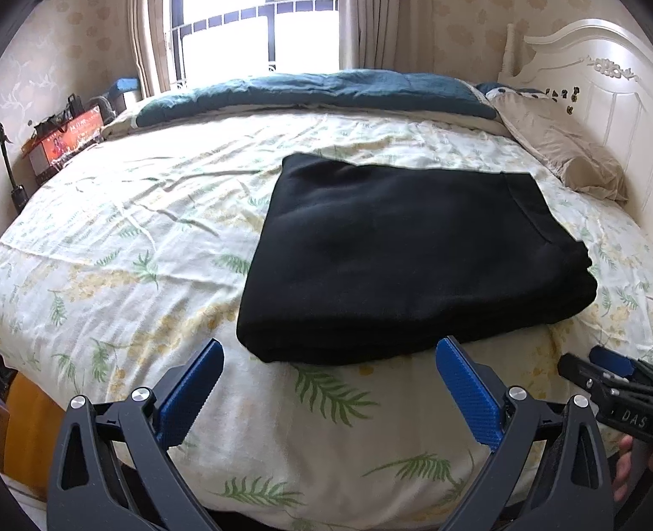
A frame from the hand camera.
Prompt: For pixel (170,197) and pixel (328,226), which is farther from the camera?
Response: Pixel (170,197)

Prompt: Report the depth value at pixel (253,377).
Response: 156 mm

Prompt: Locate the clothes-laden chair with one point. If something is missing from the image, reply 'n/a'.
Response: n/a

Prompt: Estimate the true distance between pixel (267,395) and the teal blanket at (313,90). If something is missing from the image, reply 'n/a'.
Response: 782 mm

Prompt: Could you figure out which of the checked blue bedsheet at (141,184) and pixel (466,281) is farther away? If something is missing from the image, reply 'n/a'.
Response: n/a

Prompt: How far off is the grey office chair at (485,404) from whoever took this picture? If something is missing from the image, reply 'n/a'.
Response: n/a

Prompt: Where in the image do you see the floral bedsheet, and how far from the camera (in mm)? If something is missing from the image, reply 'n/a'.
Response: (139,254), 232 mm

